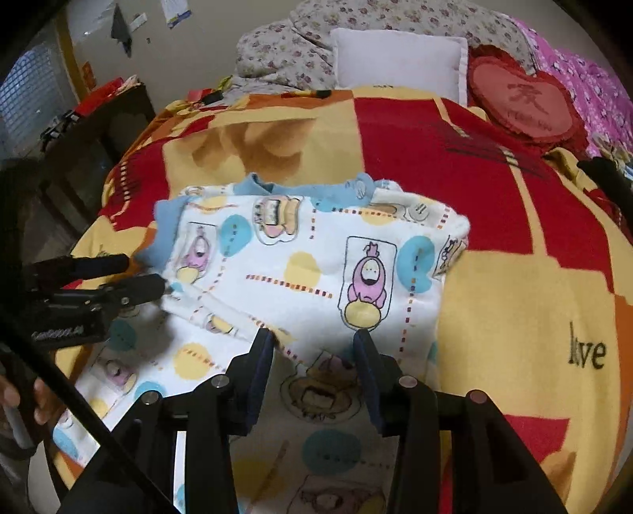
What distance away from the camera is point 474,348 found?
0.11m

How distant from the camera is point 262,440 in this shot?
9.8cm

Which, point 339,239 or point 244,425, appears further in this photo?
point 339,239

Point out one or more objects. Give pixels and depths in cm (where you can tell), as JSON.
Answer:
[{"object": "garment", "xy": [317, 277], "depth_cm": 13.5}, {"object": "pillow", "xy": [400, 59]}]

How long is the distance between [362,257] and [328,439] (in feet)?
0.31

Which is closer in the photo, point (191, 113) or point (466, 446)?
point (466, 446)

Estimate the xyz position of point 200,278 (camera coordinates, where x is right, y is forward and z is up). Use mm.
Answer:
(-78, 156, -4)

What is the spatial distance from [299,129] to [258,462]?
0.23 m

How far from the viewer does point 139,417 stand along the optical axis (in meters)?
0.05

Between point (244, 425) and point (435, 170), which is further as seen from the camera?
point (435, 170)

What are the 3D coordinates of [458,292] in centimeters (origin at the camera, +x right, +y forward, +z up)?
(8.8, 12.8, -1.2)

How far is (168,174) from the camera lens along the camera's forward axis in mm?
252

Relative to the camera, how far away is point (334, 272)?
0.13 metres

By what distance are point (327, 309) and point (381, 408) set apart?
0.06m

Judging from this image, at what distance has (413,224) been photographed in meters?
0.12

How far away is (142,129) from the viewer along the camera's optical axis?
47.20 inches

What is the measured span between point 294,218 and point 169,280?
0.10 m

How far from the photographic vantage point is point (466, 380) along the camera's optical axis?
105 mm
